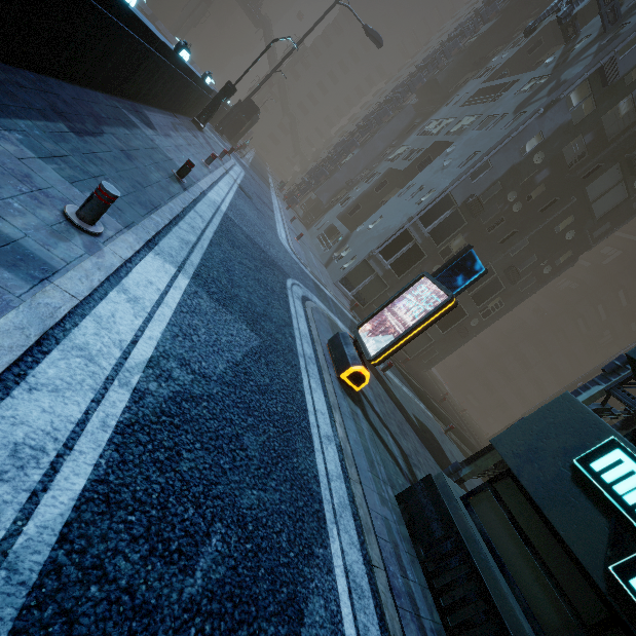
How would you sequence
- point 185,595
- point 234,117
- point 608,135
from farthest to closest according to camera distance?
point 234,117 > point 608,135 > point 185,595

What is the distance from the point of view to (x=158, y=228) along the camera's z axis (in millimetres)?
5853

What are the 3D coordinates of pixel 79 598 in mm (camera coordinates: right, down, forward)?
(-1337, 1576, 1845)

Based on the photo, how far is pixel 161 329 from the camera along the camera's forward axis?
13.3 ft

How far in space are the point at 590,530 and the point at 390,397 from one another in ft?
25.0

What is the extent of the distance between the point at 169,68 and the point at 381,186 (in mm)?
20649

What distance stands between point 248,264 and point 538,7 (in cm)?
3831

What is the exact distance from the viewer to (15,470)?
2011 millimetres

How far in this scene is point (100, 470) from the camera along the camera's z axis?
2.39 meters

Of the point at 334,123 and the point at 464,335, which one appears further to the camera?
the point at 334,123

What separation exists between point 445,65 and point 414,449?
123 ft

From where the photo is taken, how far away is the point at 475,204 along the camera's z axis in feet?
63.0

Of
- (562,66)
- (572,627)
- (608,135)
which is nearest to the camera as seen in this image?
(572,627)

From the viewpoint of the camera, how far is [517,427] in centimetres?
549

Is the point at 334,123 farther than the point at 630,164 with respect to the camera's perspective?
Yes

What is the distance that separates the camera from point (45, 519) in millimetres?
1964

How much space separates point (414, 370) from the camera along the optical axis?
81.0 feet

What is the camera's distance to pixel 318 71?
7149cm

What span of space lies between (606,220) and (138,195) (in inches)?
1161

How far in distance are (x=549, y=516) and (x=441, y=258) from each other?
20054mm

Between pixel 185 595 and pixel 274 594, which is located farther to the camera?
pixel 274 594

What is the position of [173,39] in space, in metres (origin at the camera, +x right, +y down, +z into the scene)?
(-20.14, -38.77, 46.50)

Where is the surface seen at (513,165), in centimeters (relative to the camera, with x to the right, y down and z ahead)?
(1120, -870, 1881)
